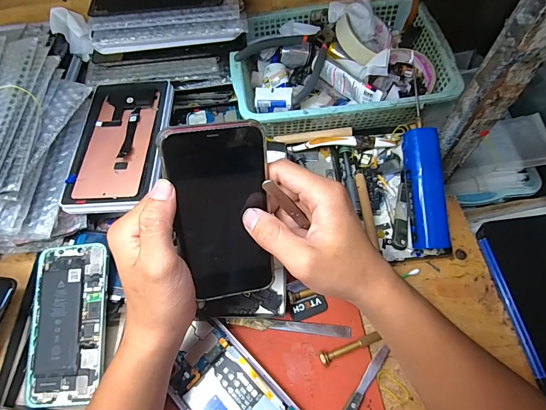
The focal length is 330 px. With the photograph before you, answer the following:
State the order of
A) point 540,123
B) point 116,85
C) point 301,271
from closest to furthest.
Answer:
point 301,271
point 116,85
point 540,123

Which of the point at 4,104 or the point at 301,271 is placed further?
the point at 4,104

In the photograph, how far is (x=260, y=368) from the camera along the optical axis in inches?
12.52

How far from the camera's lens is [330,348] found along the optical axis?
0.33m

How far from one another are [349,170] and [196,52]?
0.817ft

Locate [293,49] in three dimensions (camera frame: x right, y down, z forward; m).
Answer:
(0.027, -0.208, 0.441)

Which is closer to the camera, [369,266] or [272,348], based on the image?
[369,266]

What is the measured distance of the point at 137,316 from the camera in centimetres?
24.1

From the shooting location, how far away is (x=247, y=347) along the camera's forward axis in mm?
336

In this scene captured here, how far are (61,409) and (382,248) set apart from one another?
359mm

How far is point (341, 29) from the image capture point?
440 mm

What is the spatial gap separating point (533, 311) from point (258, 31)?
19.41 inches

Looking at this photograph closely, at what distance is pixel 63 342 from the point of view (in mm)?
323

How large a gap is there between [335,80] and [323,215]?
0.26m

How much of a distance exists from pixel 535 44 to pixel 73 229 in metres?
0.45

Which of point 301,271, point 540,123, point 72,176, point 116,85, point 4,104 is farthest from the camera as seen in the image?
point 540,123

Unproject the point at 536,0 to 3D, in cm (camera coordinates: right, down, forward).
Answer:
(17.6, -13.7, 22.1)

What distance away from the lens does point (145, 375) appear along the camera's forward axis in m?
0.24

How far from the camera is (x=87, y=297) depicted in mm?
331

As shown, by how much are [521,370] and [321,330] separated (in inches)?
7.51

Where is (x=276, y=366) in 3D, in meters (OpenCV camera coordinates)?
(0.003, 0.160, 0.327)

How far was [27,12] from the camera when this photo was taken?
435mm

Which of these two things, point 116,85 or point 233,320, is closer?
point 233,320
